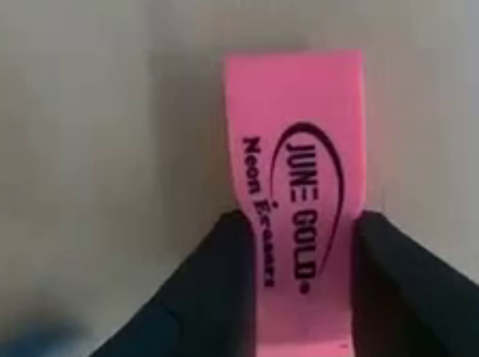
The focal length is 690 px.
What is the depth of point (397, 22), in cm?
10.3
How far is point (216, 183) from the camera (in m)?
0.11
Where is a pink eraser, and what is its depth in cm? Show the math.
Location: (296, 200)
Opposite edges: (241, 210), (363, 206)
Size in pixels = sqrt((363 - 241)^2 + (210 - 206)^2) = 122 px
Physical size: about 1.8 cm
Depth = focal length * physical size / size in pixels = 690 * 1.8 / 122 = 10.2 cm
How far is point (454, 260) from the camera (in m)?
0.11
